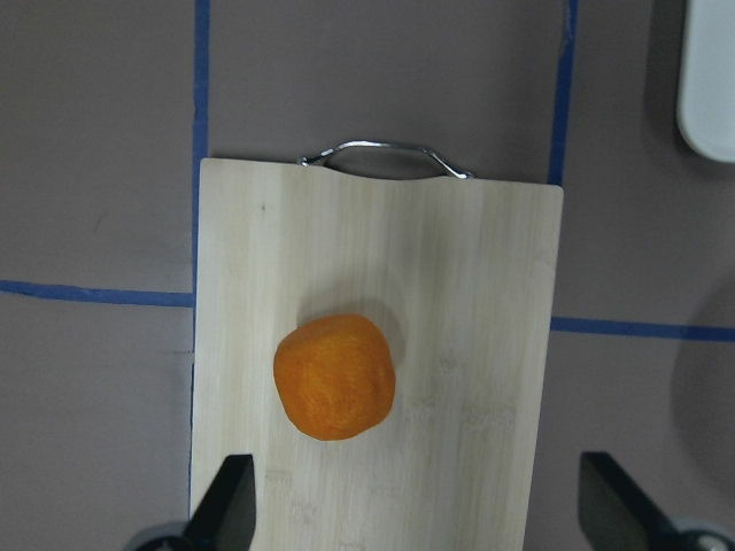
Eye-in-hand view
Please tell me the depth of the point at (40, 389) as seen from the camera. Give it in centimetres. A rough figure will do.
Around 35 centimetres.
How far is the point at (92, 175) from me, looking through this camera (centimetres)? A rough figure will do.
Its depth is about 34 centimetres.
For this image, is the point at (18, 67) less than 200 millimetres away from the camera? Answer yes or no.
No
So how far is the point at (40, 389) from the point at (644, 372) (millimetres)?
Close to 401 millimetres.
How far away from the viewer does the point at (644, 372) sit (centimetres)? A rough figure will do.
The depth is 35 centimetres.
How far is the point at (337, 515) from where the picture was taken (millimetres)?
About 336 millimetres.
